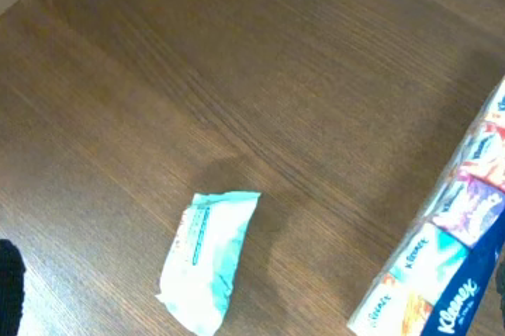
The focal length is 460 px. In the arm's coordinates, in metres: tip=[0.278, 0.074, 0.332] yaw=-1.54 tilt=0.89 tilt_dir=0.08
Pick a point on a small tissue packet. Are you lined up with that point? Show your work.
Small tissue packet: pixel (206, 265)
Spot straight below the gripper: (299, 300)
Gap right in the picture ≈ -0.078 m
Gap up in the picture ≈ 0.026 m
Picture right, in the arm's axes = (cos(yaw), sin(yaw)) = (cos(-1.54), sin(-1.54)) = (0.031, -1.000)
Picture up, in the arm's axes = (-sin(yaw), cos(yaw)) = (1.000, 0.031)
Move = gap right * picture right + gap up * picture up = -0.078 * (0.031, -1.000) + 0.026 * (1.000, 0.031) = (0.024, 0.079) m
New position = tip + move = (0.278, 0.074) + (0.024, 0.079) = (0.302, 0.153) m
Distance to move = sqrt(0.024^2 + 0.079^2) = 0.083 m
Lined up (within 0.02 m)? 0.083 >= 0.02, so no
